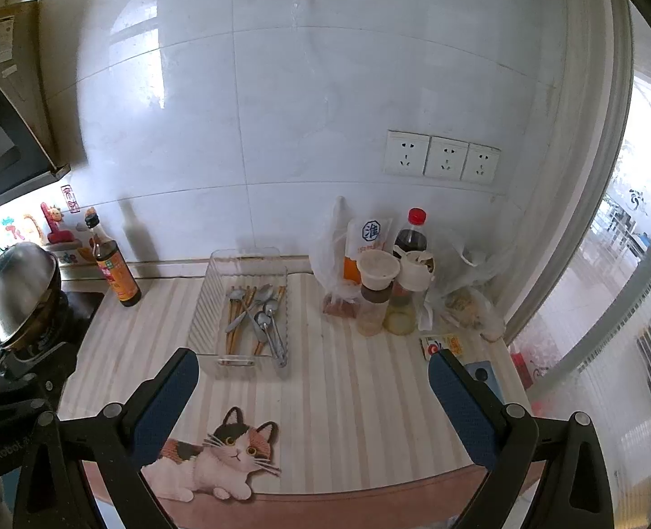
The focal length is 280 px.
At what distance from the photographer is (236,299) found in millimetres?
574

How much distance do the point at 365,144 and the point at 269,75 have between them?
0.210m

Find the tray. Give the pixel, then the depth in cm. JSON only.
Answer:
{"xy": [207, 320], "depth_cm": 47.2}

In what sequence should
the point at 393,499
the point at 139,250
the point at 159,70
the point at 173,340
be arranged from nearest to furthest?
1. the point at 393,499
2. the point at 159,70
3. the point at 173,340
4. the point at 139,250

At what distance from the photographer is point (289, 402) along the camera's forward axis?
1.383ft

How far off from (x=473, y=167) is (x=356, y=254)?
31.0cm

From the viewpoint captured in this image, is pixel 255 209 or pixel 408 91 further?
pixel 255 209

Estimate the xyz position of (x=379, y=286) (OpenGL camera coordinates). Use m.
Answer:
(0.087, -0.035, -0.445)

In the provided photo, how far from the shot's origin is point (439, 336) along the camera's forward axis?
1.702ft

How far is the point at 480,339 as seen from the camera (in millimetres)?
483

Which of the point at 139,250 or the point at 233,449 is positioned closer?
the point at 233,449

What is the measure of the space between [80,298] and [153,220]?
1.138ft

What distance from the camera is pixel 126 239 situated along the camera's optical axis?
554 mm

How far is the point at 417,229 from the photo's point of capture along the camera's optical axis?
48.2cm

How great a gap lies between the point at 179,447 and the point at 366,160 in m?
0.600

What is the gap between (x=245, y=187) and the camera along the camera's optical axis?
50.9 cm

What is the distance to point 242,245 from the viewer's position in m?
0.603

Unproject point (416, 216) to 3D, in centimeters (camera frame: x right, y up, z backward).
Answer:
(15.8, 8.4, -46.2)
